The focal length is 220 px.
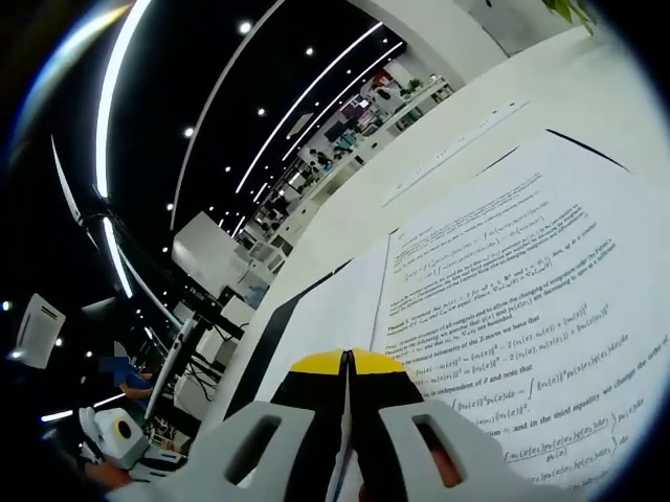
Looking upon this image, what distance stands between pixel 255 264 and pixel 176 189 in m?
2.022

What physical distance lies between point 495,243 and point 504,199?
41 millimetres

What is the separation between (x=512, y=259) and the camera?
0.090m

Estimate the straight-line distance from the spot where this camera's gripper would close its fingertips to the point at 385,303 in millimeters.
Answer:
49

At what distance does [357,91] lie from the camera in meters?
5.047

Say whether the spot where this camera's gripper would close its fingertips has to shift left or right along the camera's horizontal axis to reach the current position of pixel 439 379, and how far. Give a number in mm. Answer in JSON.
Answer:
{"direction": "right", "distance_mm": 39}

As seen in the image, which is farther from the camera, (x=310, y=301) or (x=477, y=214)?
(x=310, y=301)

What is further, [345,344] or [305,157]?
[305,157]

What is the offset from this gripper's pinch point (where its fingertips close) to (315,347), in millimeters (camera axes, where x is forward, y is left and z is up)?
(71, 30, -25)

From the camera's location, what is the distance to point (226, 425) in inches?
1.72

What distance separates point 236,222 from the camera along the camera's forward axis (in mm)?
5128

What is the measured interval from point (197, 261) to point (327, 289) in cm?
455.1

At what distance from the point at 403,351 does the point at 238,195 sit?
19.426 feet

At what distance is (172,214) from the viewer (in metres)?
3.334

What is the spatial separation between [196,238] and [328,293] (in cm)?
480.6

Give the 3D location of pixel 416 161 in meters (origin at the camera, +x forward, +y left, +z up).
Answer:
(0.367, -0.134, 0.175)

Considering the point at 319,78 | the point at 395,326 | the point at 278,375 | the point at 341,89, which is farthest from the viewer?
the point at 341,89

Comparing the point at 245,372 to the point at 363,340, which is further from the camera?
the point at 245,372

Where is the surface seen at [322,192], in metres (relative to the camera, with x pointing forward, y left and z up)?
(2.752, 0.261, 0.811)

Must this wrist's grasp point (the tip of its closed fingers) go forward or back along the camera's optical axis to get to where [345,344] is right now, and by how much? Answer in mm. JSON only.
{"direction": "forward", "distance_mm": 34}

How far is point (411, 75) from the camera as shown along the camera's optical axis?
189.96 inches

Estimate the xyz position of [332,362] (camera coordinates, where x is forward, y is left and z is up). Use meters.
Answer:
(0.091, 0.005, -0.048)

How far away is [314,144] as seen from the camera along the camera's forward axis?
538.3cm

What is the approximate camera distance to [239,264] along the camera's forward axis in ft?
13.522

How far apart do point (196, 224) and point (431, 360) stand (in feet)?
17.211

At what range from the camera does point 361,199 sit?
0.496m

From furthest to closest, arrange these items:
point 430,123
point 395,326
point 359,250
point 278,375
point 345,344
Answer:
point 430,123, point 359,250, point 278,375, point 345,344, point 395,326
